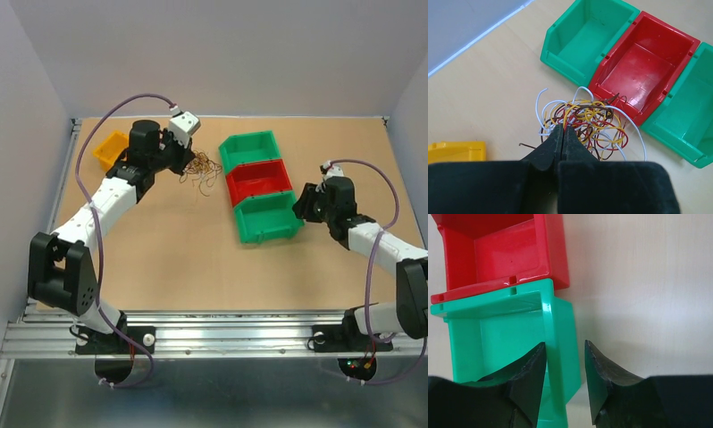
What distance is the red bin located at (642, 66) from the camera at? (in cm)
about 38.3 cm

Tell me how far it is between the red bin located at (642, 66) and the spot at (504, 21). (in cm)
about 35.2 cm

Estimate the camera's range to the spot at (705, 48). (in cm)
about 30.1 cm

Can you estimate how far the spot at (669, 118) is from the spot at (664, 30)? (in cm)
about 16.9 cm

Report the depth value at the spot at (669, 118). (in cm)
about 34.9 cm

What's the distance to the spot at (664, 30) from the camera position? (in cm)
about 32.8 cm

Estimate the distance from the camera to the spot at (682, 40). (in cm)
about 31.9 cm

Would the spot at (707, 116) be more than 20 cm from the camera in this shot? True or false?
true

